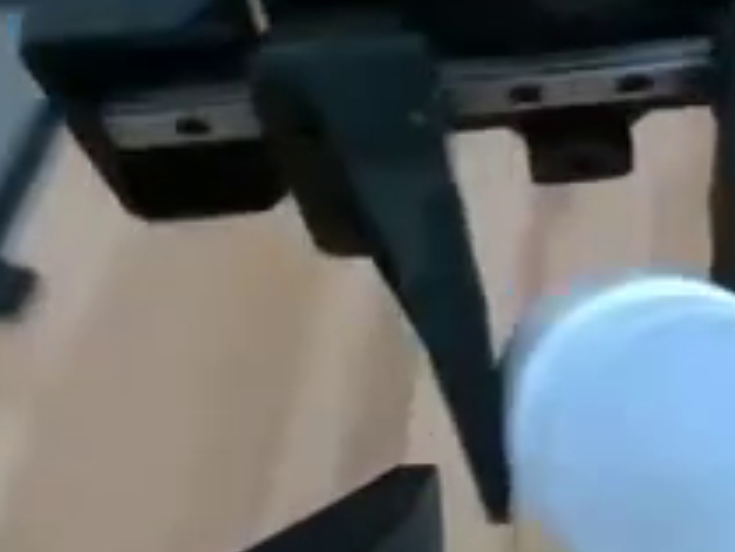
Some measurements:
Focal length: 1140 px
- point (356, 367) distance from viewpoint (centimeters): 47.2
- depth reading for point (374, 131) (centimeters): 18.6
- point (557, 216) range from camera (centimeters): 51.9
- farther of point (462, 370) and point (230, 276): point (230, 276)
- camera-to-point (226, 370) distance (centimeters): 47.9
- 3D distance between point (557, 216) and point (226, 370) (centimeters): 16.1
